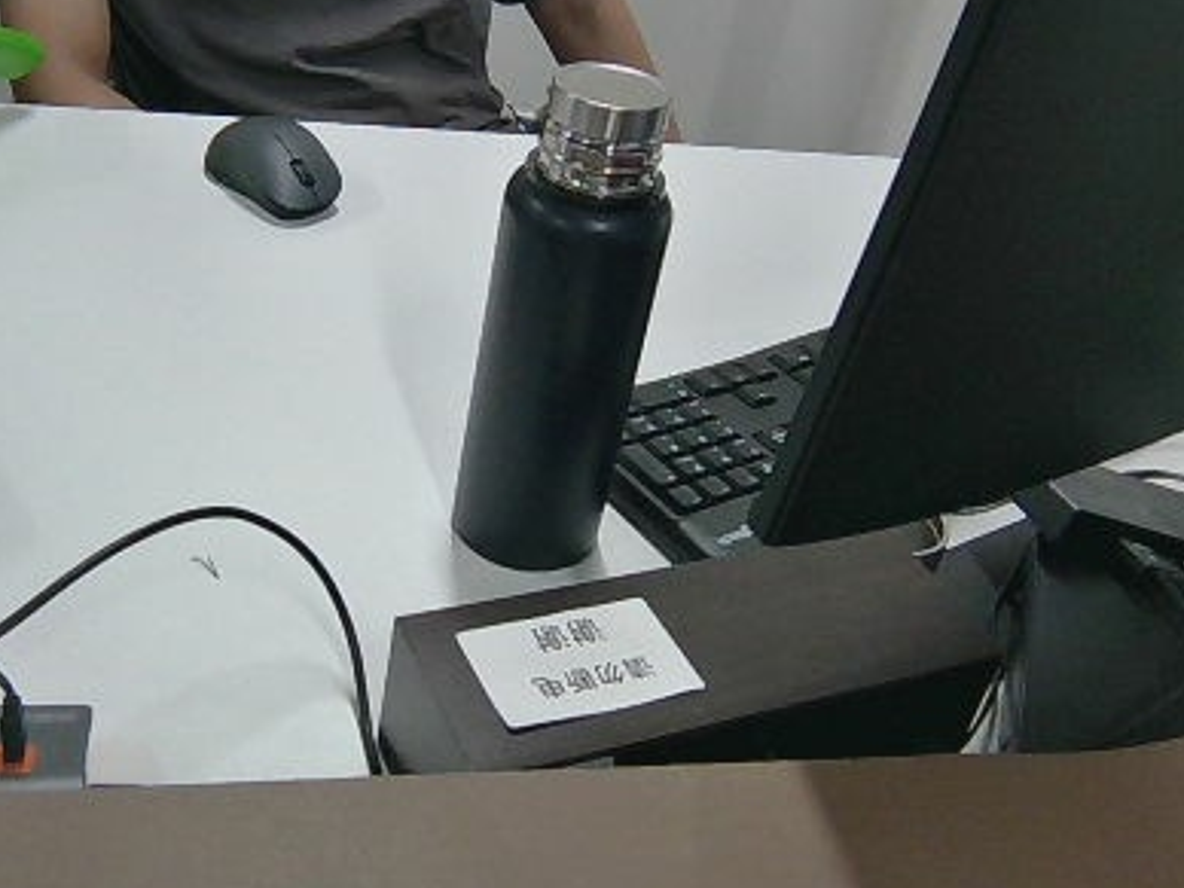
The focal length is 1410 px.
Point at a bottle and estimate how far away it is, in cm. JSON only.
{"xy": [587, 215], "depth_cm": 55.5}
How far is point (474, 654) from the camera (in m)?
0.509
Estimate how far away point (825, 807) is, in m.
0.423
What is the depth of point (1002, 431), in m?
0.492
